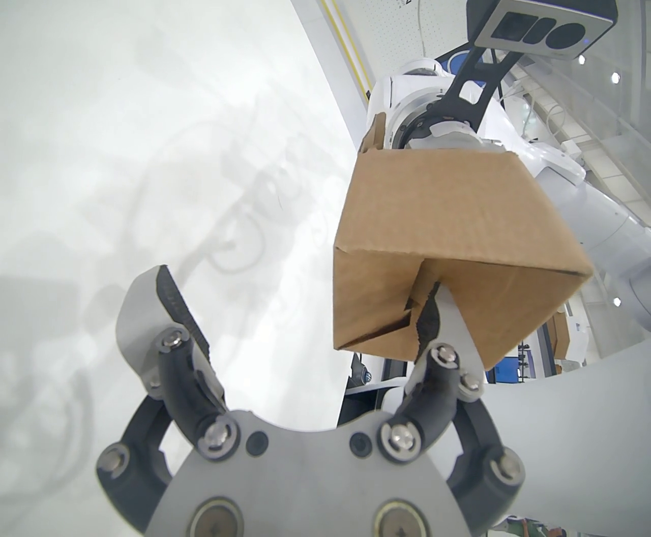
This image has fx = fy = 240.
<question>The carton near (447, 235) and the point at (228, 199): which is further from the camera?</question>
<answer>Farther: the point at (228, 199)</answer>
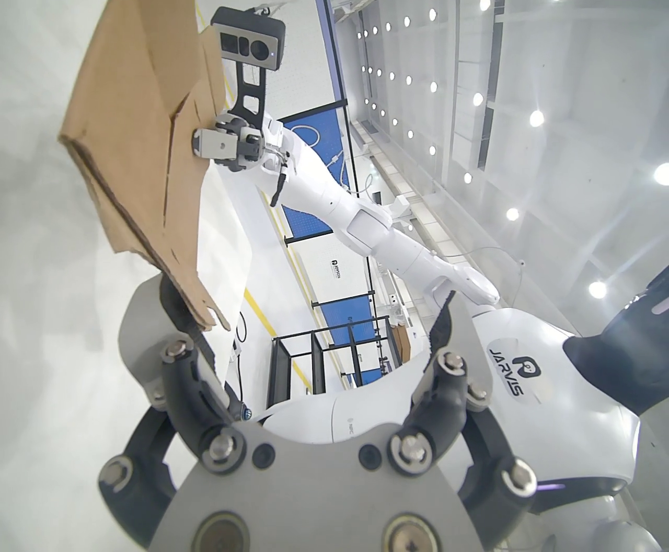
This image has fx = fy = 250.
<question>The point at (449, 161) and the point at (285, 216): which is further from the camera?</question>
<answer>Farther: the point at (449, 161)</answer>
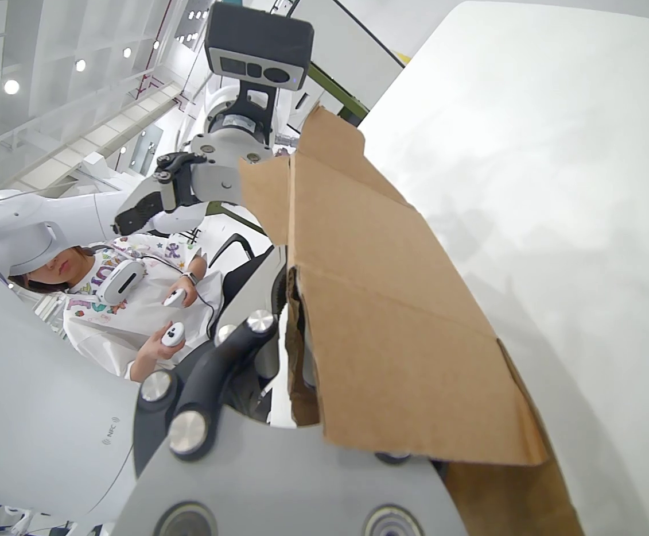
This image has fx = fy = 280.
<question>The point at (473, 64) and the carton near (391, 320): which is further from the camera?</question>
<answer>Farther: the point at (473, 64)</answer>
